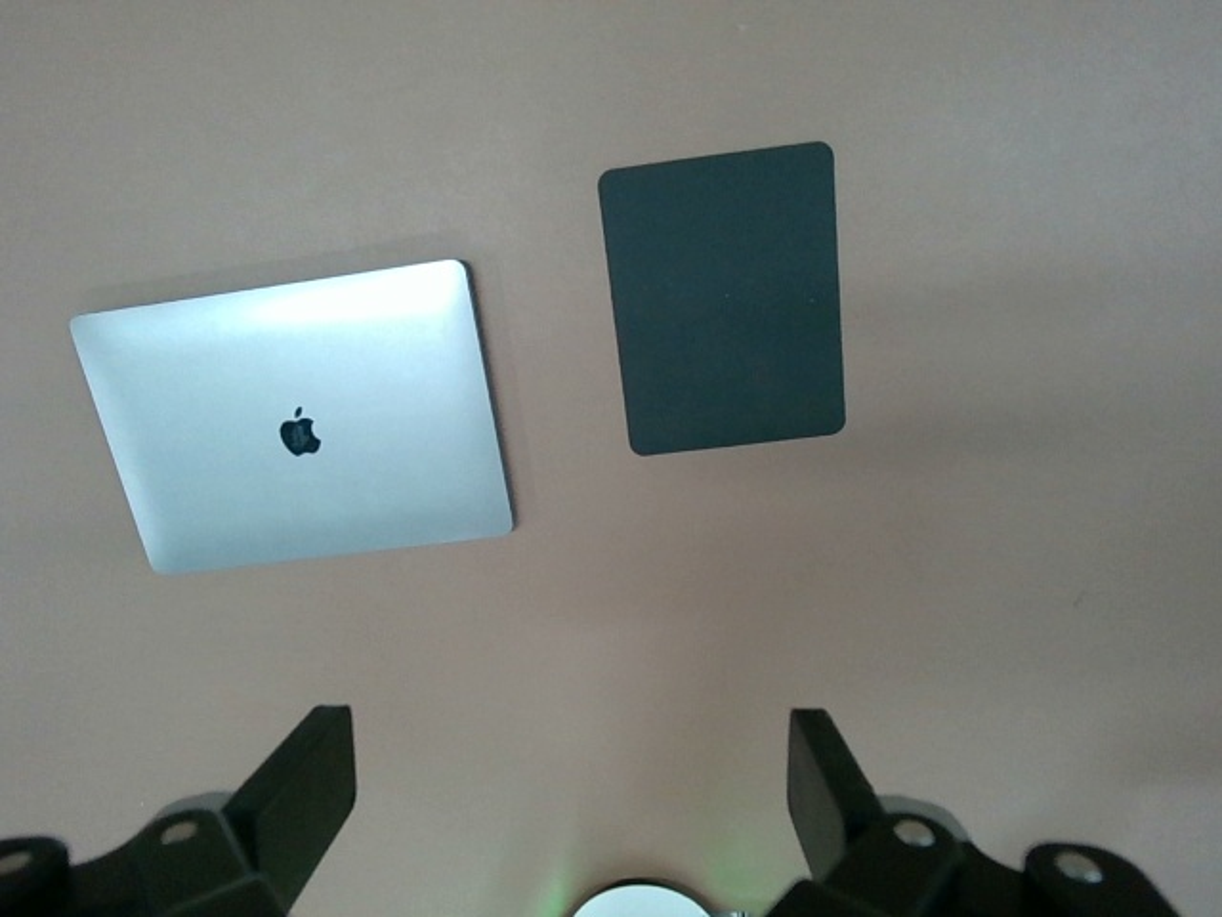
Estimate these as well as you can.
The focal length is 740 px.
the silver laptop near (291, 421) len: 307 mm
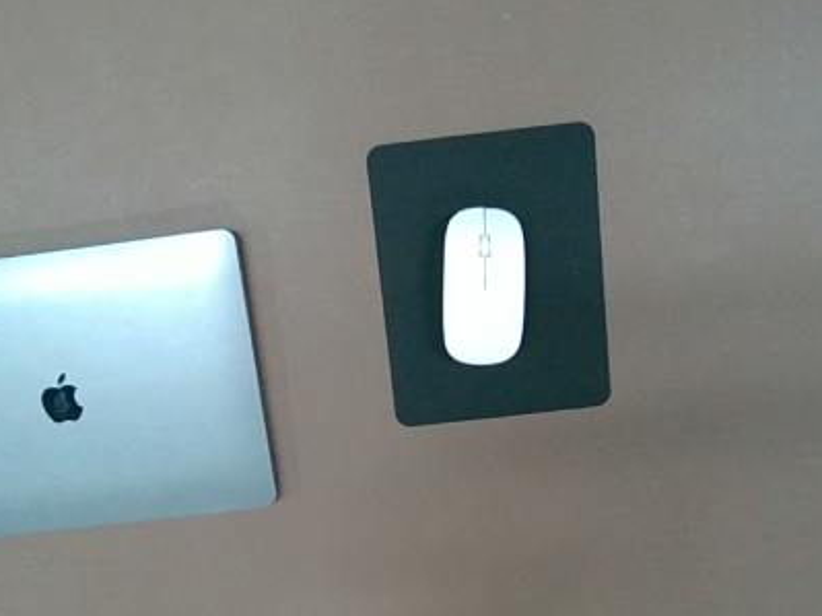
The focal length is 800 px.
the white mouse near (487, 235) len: 112 mm
